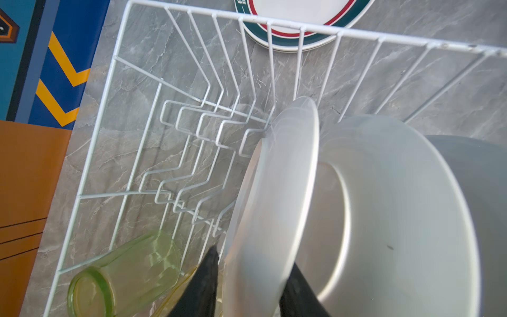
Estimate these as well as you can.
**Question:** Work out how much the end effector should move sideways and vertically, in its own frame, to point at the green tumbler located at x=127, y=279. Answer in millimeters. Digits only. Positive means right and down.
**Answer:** (-128, 111)

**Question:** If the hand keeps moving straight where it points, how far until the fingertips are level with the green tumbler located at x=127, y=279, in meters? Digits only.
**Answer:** 0.056

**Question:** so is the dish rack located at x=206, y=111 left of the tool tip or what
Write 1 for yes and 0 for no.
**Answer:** 1

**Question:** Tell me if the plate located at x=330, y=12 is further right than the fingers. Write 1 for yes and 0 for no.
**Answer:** 1

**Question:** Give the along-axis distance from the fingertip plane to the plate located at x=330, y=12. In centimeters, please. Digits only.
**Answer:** 20.4

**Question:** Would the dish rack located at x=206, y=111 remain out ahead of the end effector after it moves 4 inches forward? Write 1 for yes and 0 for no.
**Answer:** 1

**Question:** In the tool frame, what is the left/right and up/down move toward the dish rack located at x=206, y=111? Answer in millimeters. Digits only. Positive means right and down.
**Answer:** (-59, -21)

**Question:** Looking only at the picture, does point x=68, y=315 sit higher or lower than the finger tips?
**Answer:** lower

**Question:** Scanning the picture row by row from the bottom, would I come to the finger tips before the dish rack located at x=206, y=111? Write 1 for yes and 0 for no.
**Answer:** 1

